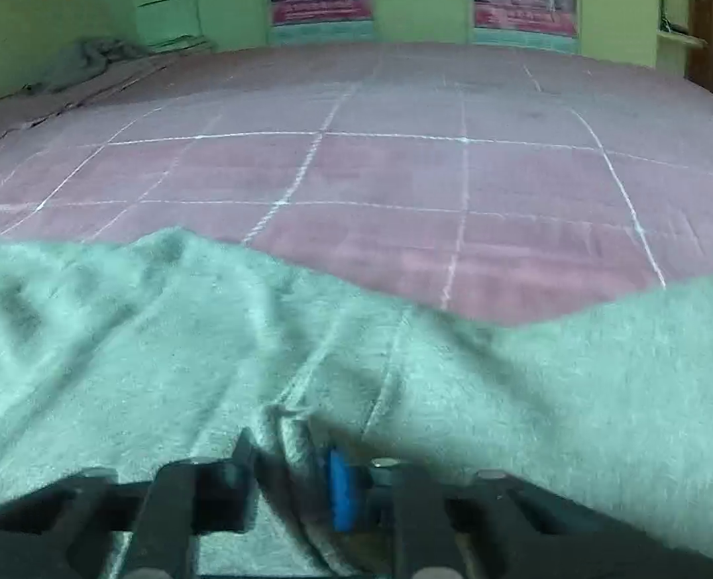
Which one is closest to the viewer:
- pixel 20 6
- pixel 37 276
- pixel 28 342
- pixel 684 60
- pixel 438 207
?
pixel 28 342

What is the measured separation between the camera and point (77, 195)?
1.556ft

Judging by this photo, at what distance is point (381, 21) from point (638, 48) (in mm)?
1003

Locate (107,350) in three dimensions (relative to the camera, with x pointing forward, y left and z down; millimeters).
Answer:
(240, 132, 31)

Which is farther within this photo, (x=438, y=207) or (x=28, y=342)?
(x=438, y=207)

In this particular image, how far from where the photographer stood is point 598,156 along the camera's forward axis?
463 millimetres

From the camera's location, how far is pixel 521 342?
21.0 cm

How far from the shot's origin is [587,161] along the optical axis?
0.449 metres

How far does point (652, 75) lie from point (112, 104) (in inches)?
44.11

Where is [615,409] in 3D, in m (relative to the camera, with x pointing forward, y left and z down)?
(0.181, -0.108, 0.047)

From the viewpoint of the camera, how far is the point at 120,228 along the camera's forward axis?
1.301 feet

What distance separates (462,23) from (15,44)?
1.507 m

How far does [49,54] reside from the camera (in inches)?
49.36

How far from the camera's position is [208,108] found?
65.4 centimetres

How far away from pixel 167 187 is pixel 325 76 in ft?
1.438

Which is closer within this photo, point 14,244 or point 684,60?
point 14,244

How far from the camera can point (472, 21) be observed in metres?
1.614

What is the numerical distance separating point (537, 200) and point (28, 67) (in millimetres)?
1511

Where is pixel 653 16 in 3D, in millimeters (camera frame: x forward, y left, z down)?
(1445, -1164, -1057)

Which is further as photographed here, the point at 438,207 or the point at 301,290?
the point at 438,207

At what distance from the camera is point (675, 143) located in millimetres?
513

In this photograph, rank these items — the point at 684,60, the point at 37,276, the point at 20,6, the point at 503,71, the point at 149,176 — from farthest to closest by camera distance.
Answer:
the point at 684,60
the point at 20,6
the point at 503,71
the point at 149,176
the point at 37,276

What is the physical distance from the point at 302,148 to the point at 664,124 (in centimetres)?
50.5
